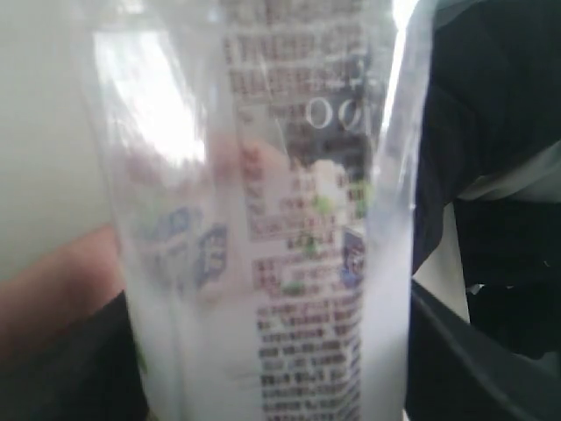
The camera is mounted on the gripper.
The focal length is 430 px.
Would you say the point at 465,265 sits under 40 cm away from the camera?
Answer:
no
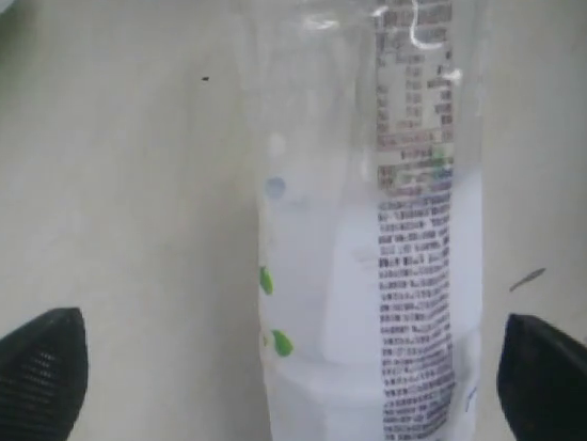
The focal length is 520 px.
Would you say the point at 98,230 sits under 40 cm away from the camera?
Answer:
yes
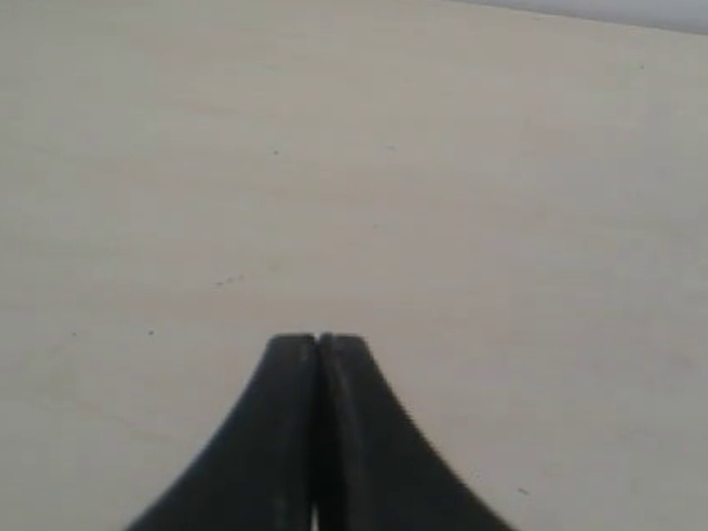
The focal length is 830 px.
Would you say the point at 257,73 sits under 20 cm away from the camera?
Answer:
no
